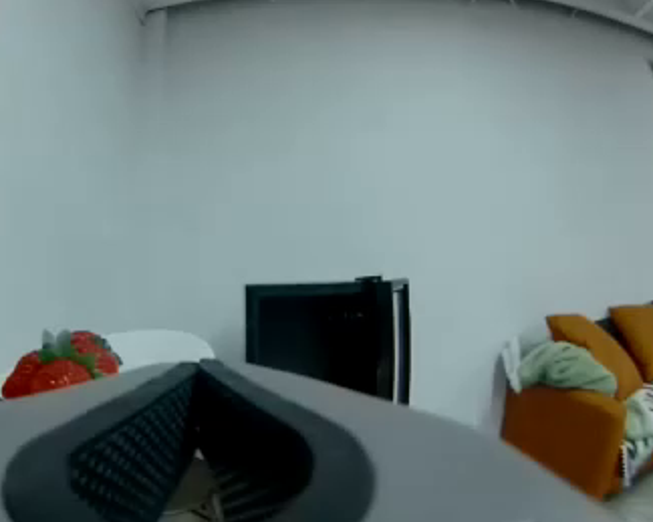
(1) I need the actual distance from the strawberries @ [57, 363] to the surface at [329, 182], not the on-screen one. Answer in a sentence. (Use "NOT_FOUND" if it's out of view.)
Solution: In the real scene, the strawberries @ [57, 363] and the surface at [329, 182] are separated by 4.8 feet, point to point.
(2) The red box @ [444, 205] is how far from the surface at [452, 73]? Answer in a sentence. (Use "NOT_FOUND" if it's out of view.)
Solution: NOT_FOUND
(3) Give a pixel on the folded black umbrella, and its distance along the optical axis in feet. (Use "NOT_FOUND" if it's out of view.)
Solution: NOT_FOUND
